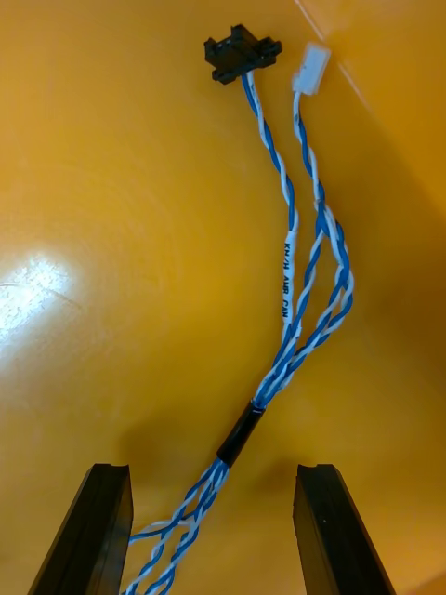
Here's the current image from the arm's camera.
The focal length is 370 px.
(1) Range to pixel x=325, y=165 (inches)?
Solution: Approx. 3.5 in.
(2) Can you tell me which is farther away, pixel x=198, y=569 or pixel x=137, y=84?
Solution: Pixel x=198, y=569.
(3) Give the depth of pixel x=413, y=180 relative to the camera. Give it in inches.
Solution: Approx. 3.5 in.
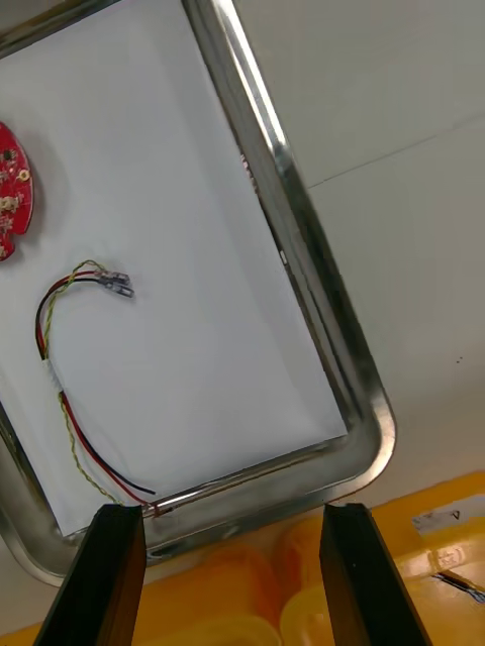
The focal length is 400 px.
(4) Range to pixel x=156, y=100 (inches)?
Solution: Approx. 9.4 in.
(5) Can you tell me which is farther away, pixel x=179, y=572 or pixel x=336, y=112?
Solution: Pixel x=179, y=572.
(6) Give the depth of pixel x=321, y=456 relative to the camera. Give it in inches.
Solution: Approx. 10.3 in.
